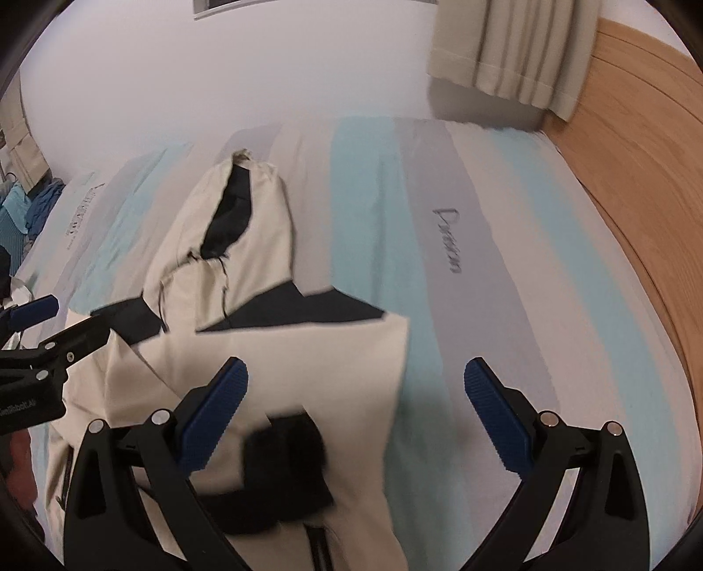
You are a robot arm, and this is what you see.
So which is further, the spot at pixel column 335, row 240 or the spot at pixel column 511, row 440?
the spot at pixel column 335, row 240
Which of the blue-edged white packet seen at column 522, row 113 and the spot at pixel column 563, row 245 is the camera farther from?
blue-edged white packet not found
Is there a bed in view?
yep
